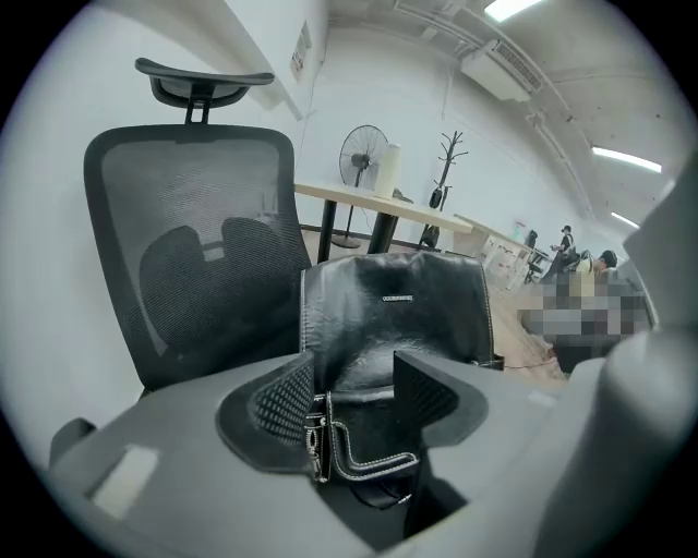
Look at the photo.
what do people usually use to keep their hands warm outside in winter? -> gloves or mittens
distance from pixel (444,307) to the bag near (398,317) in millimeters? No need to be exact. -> about 59 millimetres
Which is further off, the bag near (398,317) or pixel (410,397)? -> the bag near (398,317)
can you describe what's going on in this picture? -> it's a wide fisheye view of a white-walled, office-like room, with a black leather bag right in front of the gripper beside a mesh chair. behind them are a table, a standing fan and a coat rack. a few people are off in the distance on the right, and part of that area is pixelated.
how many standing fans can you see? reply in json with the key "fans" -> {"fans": 1}
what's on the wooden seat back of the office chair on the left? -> the chair back is black mesh, not wood
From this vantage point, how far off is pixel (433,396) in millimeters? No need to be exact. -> about 71 millimetres
